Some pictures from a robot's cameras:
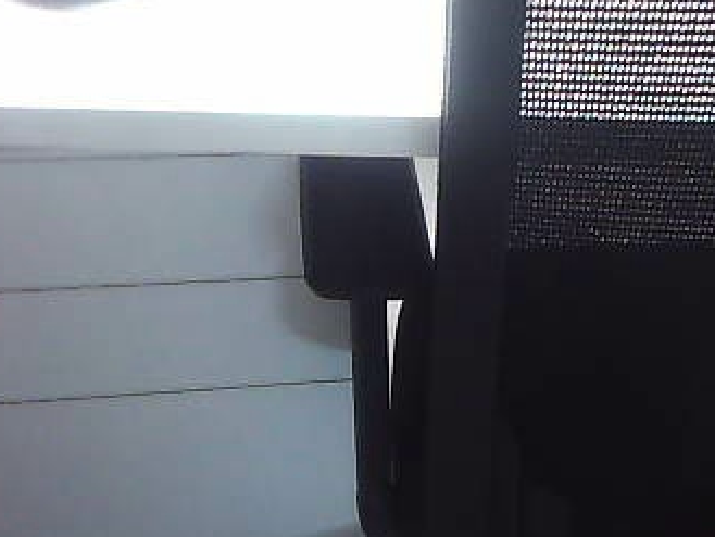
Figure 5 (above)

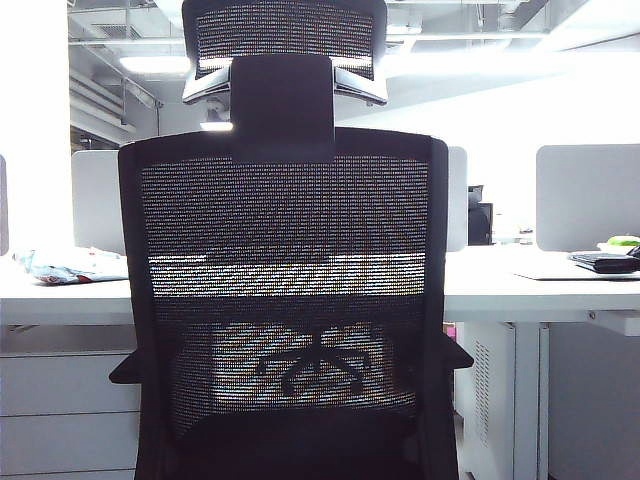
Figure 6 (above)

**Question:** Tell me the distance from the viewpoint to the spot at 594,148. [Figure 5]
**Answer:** 43.4 centimetres.

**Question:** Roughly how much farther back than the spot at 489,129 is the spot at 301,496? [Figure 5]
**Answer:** 61.8 centimetres.

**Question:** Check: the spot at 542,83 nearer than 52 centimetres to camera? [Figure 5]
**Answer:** Yes.

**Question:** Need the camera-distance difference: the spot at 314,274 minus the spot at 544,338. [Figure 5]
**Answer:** 12.0 centimetres.

